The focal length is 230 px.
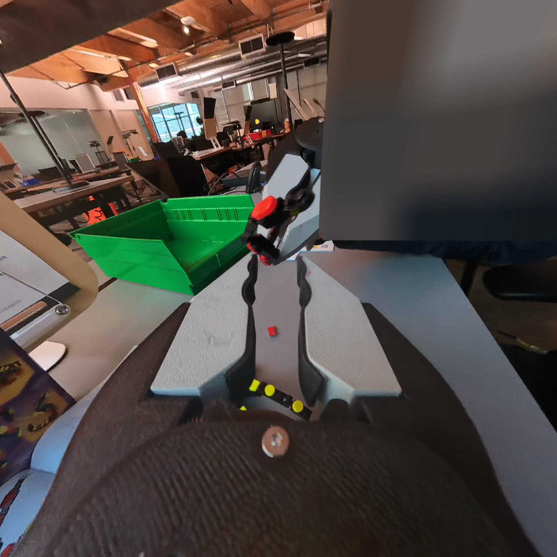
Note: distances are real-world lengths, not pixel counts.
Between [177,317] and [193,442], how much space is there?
0.05 m

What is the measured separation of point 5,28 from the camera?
11.295 feet

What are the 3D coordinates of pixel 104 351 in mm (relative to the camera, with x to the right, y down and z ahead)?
(-222, 93, 297)

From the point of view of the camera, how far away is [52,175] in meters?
4.83

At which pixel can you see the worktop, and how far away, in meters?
[376,289], 0.308 meters

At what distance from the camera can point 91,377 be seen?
0.26m

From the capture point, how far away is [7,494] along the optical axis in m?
0.17

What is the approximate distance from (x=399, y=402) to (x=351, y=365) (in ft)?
0.05

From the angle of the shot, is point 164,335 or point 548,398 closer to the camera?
point 164,335

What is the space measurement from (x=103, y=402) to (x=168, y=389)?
0.052ft

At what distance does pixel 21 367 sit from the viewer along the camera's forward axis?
184mm

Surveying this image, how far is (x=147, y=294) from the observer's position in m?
0.40

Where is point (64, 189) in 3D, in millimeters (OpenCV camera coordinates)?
(-1576, -656, 1719)

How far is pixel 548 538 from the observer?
120 mm

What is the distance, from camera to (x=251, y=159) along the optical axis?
473.7 cm

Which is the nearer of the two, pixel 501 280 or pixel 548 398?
pixel 548 398

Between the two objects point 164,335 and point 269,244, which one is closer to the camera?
point 164,335

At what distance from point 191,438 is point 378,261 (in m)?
0.36
